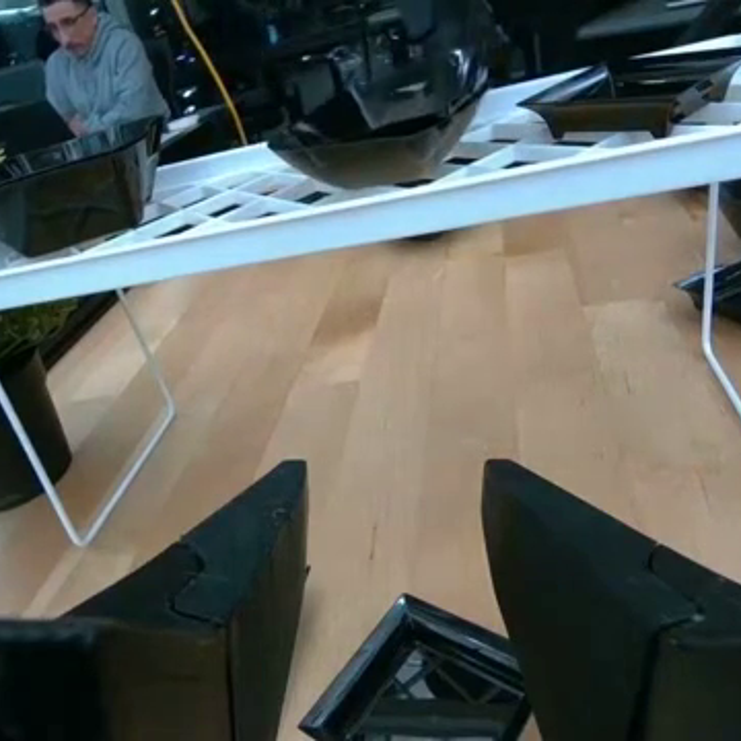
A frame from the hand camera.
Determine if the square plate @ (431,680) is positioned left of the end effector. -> No.
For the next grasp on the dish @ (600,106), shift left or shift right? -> Right.
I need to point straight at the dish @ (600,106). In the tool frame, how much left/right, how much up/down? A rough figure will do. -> Right by 8 cm and up by 7 cm.
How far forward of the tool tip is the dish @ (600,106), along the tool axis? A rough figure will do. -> 15 cm.
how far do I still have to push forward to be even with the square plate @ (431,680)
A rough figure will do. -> 8 cm.
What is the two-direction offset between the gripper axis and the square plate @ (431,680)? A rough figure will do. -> Right by 2 cm and down by 12 cm.
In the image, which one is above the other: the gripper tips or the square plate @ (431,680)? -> The gripper tips.
